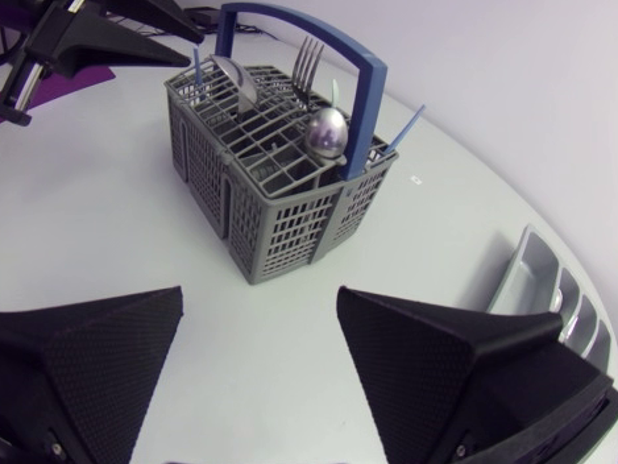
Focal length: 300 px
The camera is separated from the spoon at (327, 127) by 7.3in.
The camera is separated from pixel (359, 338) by 3.7in.
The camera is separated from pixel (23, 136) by 12.9in.
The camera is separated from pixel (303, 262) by 11.8in.
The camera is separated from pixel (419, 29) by 21.8in.
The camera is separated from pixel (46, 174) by 11.6in.
